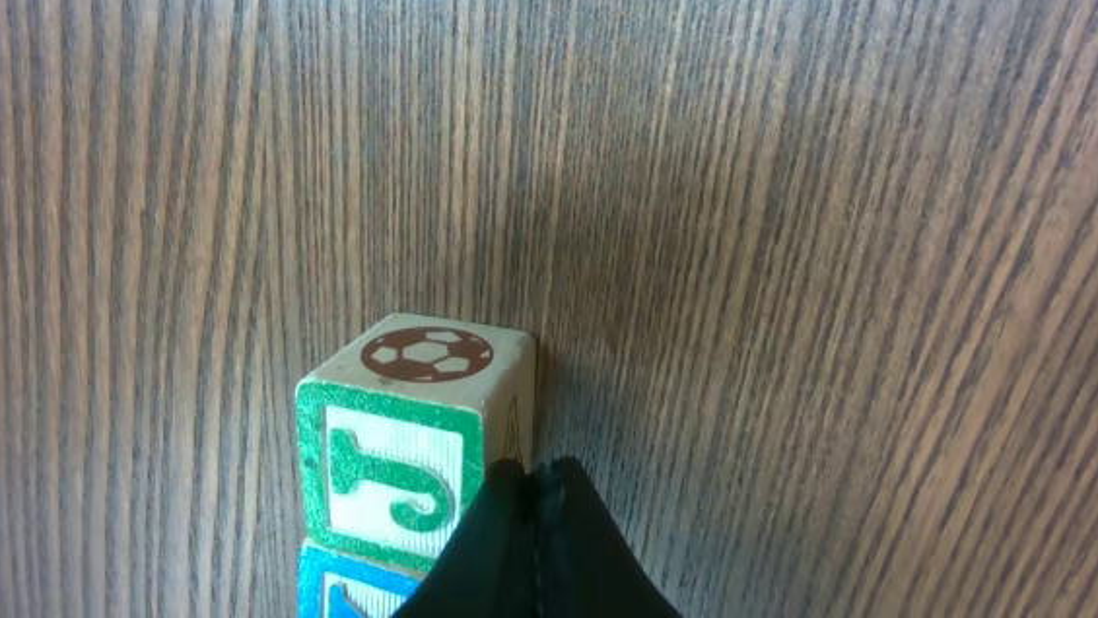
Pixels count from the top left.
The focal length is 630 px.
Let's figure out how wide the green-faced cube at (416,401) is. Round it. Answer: 4 cm.
